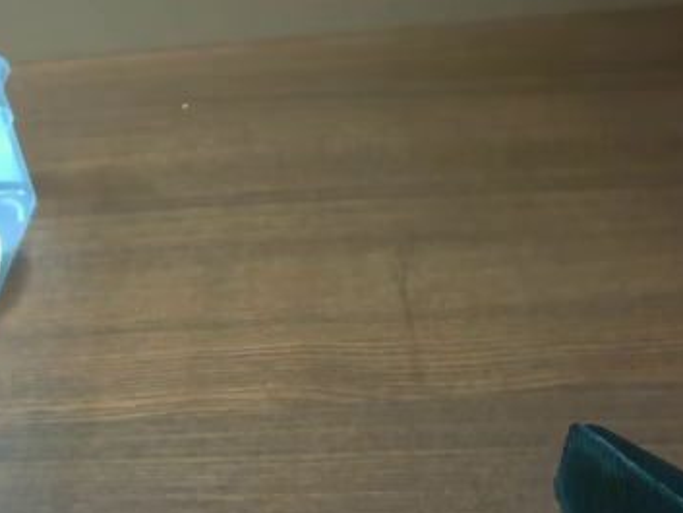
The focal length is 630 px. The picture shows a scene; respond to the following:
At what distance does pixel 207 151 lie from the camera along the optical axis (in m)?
0.44

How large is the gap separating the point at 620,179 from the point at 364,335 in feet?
0.70

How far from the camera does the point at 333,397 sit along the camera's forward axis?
0.992ft

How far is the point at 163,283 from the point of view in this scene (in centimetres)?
35.1

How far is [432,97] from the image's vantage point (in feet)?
1.63

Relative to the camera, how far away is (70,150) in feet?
1.45

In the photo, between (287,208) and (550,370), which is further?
(287,208)

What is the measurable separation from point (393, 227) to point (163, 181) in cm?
15.9

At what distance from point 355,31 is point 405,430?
0.40m

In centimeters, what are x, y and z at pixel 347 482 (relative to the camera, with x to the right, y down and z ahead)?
(0.1, 9.5, 27.3)

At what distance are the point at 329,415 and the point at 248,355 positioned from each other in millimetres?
52

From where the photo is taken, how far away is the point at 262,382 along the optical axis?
30.7cm

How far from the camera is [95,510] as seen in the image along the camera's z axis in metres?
0.26

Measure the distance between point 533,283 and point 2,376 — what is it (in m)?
0.28

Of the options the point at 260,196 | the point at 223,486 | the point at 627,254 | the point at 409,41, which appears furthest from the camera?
the point at 409,41

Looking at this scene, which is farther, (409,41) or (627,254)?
(409,41)

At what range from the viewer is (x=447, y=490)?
0.896ft

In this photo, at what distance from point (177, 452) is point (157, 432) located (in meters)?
0.01

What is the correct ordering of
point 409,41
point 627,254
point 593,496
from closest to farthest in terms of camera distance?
point 593,496, point 627,254, point 409,41

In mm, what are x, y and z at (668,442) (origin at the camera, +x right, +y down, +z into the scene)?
(138, 79, 294)

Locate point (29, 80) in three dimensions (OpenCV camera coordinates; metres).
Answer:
(-0.276, -0.156, 0.517)

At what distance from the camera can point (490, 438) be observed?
291 millimetres

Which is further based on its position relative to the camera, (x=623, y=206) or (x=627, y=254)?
(x=623, y=206)
